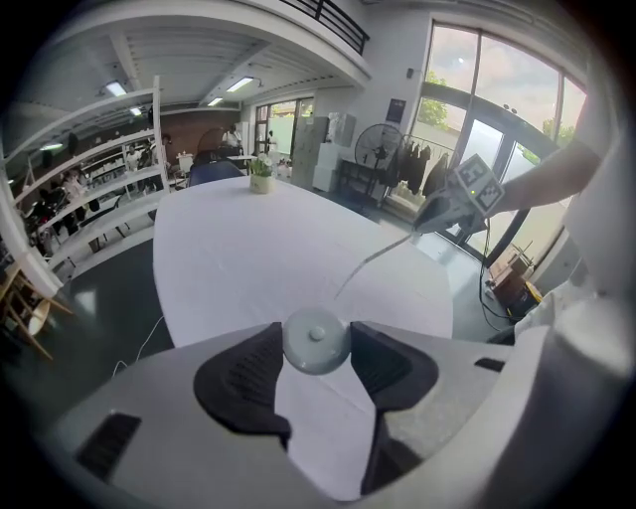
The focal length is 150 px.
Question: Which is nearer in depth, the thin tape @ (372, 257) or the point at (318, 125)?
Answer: thin tape @ (372, 257)

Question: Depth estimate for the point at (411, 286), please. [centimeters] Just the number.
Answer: 34.4

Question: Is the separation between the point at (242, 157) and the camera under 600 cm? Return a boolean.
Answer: true

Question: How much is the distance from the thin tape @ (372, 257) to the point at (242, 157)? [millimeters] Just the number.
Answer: 4518

